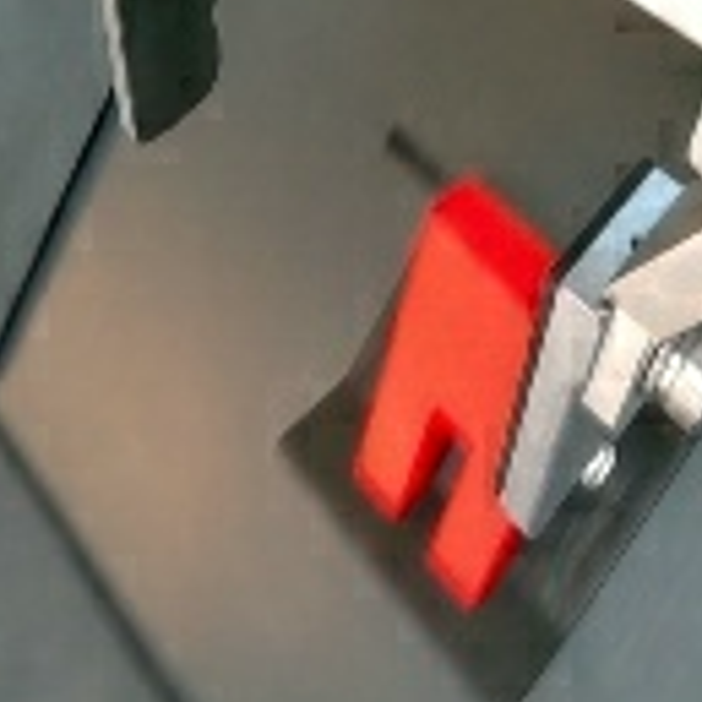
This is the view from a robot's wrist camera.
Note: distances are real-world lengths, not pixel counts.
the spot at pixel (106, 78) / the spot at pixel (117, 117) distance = 1.6 cm
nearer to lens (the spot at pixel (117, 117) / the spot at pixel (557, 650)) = the spot at pixel (557, 650)
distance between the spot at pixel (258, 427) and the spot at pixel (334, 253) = 6.9 cm
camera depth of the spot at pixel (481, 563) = 30.7 cm
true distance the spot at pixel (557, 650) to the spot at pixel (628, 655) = 2.6 cm
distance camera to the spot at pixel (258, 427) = 39.0 cm
